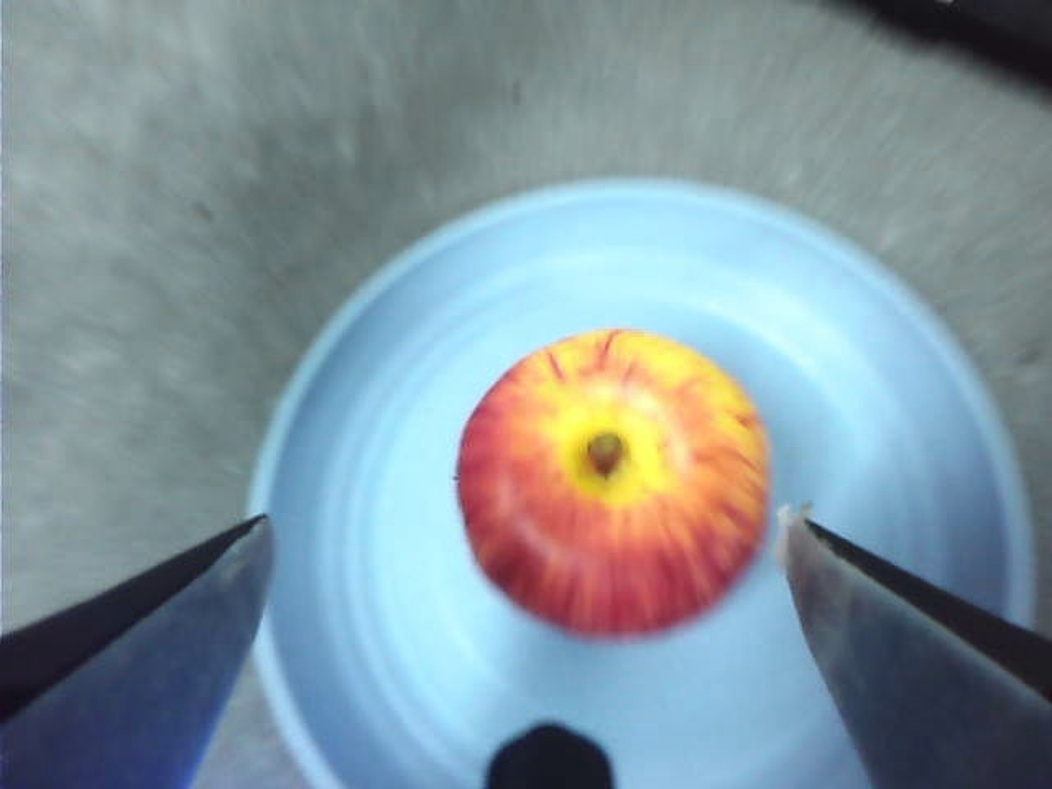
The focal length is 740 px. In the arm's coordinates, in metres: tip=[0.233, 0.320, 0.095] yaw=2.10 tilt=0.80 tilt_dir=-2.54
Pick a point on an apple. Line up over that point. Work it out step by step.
Apple: pixel (612, 477)
Where the gripper would land: (538, 535)
Offset right in the picture ≈ 0.014 m
Offset up in the picture ≈ 0.009 m
Picture right, in the arm's axes = (cos(yaw), sin(yaw)) = (cos(2.10), sin(2.10)) = (-0.505, 0.863)
Picture up, in the arm's axes = (-sin(yaw), cos(yaw)) = (-0.863, -0.505)
Move = offset right × picture right + offset up × picture up = 0.014 × (-0.505, 0.863) + 0.009 × (-0.863, -0.505) = (-0.015, 0.008) m
Goal = tip + move = (0.233, 0.320) + (-0.015, 0.008) = (0.218, 0.328) m
Distance to move = √((-0.015)² + 0.008²) = 0.017 m
Already lined up (within 0.02 m)? 0.017 < 0.02, so yes
